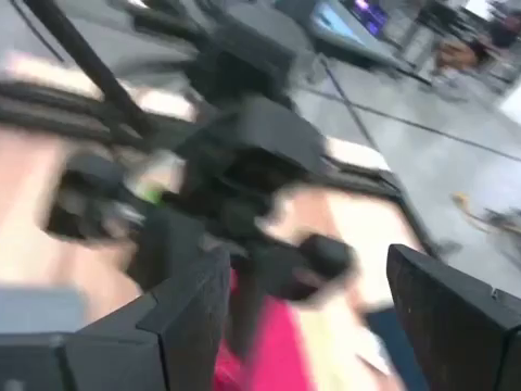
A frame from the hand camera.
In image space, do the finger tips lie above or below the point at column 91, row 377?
Above.
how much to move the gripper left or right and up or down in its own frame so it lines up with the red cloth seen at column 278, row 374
8 millimetres left / 257 millimetres down.
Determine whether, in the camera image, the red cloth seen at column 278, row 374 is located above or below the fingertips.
Below.
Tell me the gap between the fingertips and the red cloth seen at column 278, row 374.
Approx. 320 millimetres.
